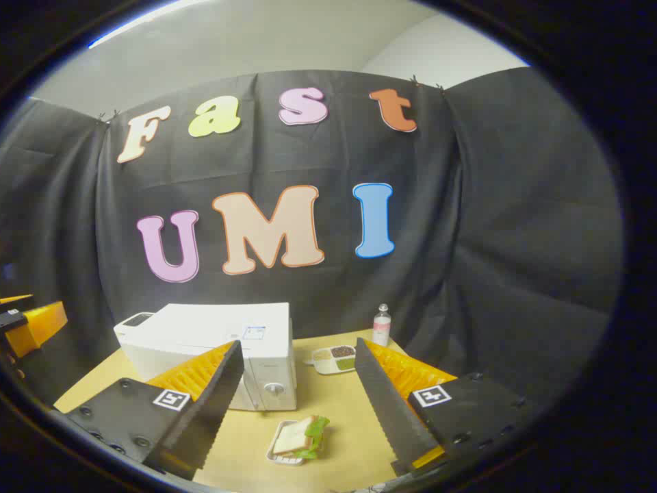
Compared with the control knob at pixel <275, 389>, is pixel <400, 283> closer to the camera? True or false?
Answer: false
Distance of the small bottle at pixel <382, 324> from the lens?
Answer: 69.0 centimeters
Give me the range from the camera to pixel <471, 275>.
Answer: 78.4 centimeters
What depth would a depth sensor at the camera report for pixel <282, 239>?
Answer: 72.8 centimeters
How far back from the lens is pixel <356, 211>?
Answer: 76.8 centimeters
How far back from the lens is pixel <330, 226>?
Answer: 75.6 centimeters
From the camera's point of view, which is nearer: pixel <245, 402> or pixel <150, 192>?
Answer: pixel <245, 402>
